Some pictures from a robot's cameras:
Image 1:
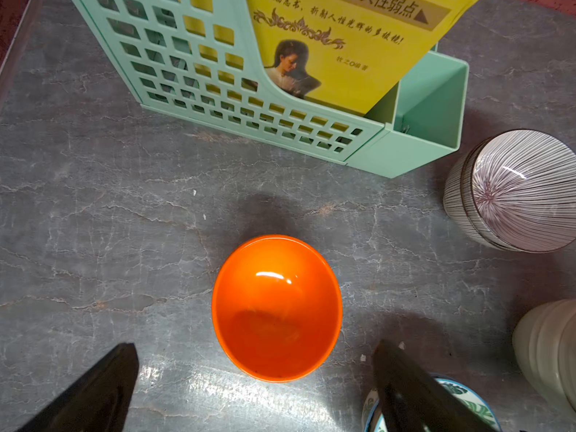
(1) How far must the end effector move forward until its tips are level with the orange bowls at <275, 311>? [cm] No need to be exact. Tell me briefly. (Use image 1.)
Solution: About 12 cm along the axis.
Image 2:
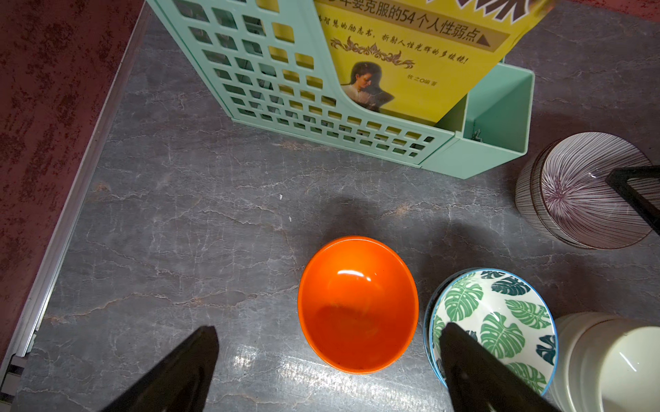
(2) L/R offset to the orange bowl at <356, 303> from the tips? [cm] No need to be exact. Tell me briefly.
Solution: 3 cm to the right, approximately.
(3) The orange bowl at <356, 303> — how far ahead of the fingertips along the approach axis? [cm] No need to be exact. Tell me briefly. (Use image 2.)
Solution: 12 cm along the approach axis.
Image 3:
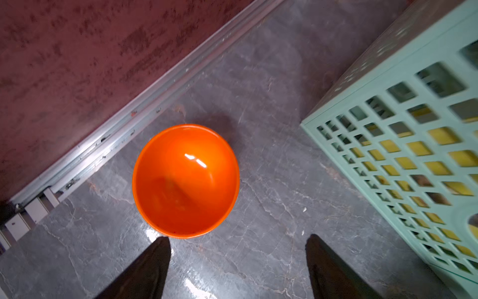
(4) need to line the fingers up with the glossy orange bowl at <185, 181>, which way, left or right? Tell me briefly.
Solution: The glossy orange bowl at <185, 181>? left.
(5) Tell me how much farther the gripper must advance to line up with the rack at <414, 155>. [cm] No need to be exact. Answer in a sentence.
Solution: That'd be 7 cm.
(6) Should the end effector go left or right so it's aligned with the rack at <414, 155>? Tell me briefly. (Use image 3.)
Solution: The rack at <414, 155>? right.
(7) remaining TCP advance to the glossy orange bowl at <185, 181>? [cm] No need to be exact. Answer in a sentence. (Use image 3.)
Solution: I'd say 12 cm.
